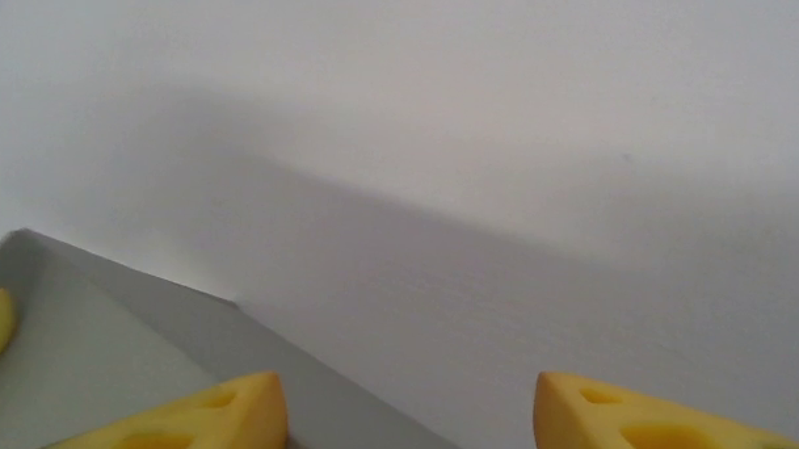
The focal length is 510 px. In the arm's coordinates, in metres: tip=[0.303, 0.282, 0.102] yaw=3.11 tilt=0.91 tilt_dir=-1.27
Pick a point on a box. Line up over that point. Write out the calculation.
Box: at (112, 339)
Spot straight below the gripper: (512, 406)
Gap right in the picture ≈ -0.091 m
Gap up in the picture ≈ 0.017 m
Picture right, in the arm's axes = (cos(yaw), sin(yaw)) = (cos(3.11), sin(3.11)) = (-1.000, 0.032)
Picture up, in the arm's axes = (-sin(yaw), cos(yaw)) = (-0.032, -1.000)
Move = gap right × picture right + gap up × picture up = -0.091 × (-1.000, 0.032) + 0.017 × (-0.032, -1.000) = (0.090, -0.020) m
New position = tip + move = (0.303, 0.282) + (0.090, -0.020) = (0.393, 0.262) m
Length of the move = √(0.090² + (-0.020)²) = 0.092 m
Lined up before the move (within 0.02 m)? 0.092 ≥ 0.02, so no
